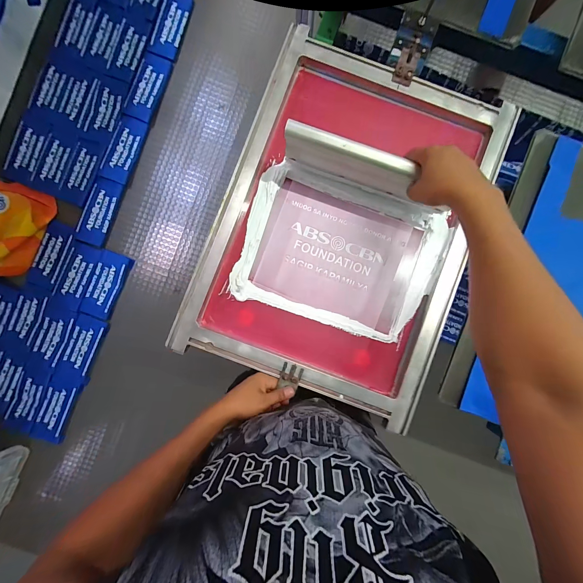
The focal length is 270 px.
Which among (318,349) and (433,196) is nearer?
(433,196)

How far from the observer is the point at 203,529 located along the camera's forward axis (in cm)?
19.8

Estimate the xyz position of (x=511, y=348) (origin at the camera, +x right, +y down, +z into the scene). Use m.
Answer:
(0.225, 0.058, 0.274)

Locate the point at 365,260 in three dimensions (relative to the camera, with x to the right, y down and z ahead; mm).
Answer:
(148, -63, 535)

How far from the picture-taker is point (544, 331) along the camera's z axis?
254 millimetres

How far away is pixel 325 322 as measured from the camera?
53.3 cm

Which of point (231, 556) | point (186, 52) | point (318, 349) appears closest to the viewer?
point (231, 556)

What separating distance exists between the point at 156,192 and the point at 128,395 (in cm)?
107.3

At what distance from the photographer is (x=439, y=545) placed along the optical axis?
0.640ft

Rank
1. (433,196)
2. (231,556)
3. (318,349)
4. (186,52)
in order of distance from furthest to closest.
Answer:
1. (186,52)
2. (318,349)
3. (433,196)
4. (231,556)

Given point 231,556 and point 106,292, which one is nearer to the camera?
point 231,556

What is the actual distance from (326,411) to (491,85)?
67.97 inches

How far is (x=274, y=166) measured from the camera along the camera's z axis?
539mm

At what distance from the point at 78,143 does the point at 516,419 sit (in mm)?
1898

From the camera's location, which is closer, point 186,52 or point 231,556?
point 231,556

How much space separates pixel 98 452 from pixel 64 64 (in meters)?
1.972

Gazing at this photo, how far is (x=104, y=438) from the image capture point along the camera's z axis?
55.15 inches

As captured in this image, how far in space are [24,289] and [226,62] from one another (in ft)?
4.960

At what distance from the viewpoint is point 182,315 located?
504 mm

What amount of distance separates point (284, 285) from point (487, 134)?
49.7 centimetres

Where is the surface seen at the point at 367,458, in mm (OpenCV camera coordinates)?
(85, 187, 299)

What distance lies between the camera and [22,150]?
1.332 m

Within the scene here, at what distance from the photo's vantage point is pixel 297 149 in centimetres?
45.2
